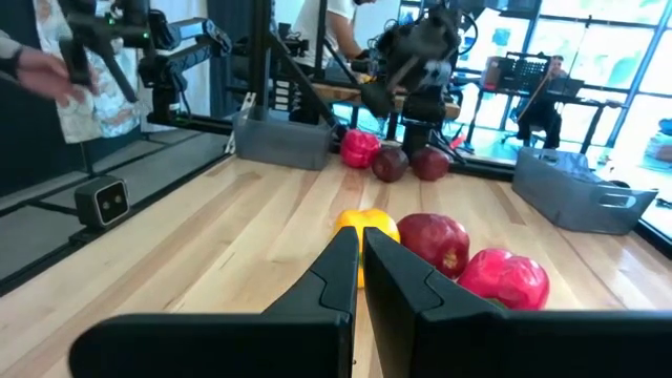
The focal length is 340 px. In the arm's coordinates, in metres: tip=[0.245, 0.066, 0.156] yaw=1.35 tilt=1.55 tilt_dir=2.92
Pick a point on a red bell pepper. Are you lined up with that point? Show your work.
Red bell pepper: at (502, 276)
Going straight down, the gripper lands: below the image
Gap right in the image ≈ 0.146 m
Gap up in the image ≈ 0.144 m
Image right, in the arm's axes = (cos(yaw), sin(yaw)) = (cos(1.35), sin(1.35)) = (0.219, 0.976)
Image up, in the arm's axes = (-sin(yaw), cos(yaw)) = (-0.976, 0.219)
Move = gap right * image right + gap up * image up = 0.146 * (0.219, 0.976) + 0.144 * (-0.976, 0.219) = (-0.109, 0.174) m
Goal = tip + move = (0.245, 0.066) + (-0.109, 0.174) = (0.136, 0.240) m
Distance to move = sqrt((-0.109)^2 + 0.174^2) = 0.205 m
Lined up (within 0.02 m)? 0.205 >= 0.02, so no
